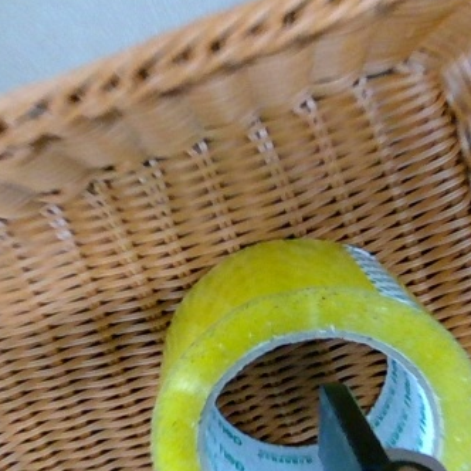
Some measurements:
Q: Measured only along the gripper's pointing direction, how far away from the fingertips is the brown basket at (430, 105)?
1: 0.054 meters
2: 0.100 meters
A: 1
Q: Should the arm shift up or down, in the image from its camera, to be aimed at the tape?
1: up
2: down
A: 1
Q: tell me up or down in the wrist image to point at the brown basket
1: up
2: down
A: 1
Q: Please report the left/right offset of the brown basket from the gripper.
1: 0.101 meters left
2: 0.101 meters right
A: 2
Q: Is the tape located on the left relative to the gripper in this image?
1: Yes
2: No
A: 2
